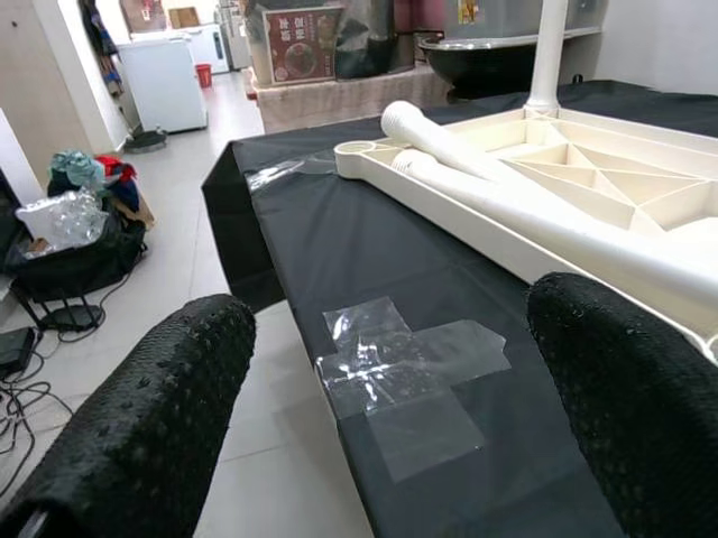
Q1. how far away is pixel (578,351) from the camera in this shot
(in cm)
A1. 8.3 cm

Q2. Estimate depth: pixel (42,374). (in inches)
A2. 49.3 in

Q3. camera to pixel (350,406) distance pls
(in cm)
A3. 27.3 cm

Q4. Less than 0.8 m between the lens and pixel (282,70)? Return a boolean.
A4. false

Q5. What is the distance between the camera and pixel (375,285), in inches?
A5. 14.9 in

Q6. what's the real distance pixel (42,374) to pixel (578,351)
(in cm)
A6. 151.3 cm

